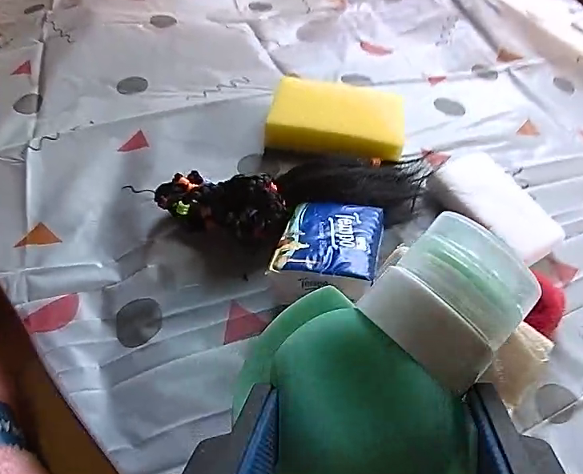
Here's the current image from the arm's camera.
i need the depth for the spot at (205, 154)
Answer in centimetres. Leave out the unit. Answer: 36.4
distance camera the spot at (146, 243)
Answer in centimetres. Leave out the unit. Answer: 30.0
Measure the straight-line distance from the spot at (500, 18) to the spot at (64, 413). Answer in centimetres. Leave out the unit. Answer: 60.3
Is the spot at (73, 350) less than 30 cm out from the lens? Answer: yes
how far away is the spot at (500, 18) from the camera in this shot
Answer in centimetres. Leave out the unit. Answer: 53.1
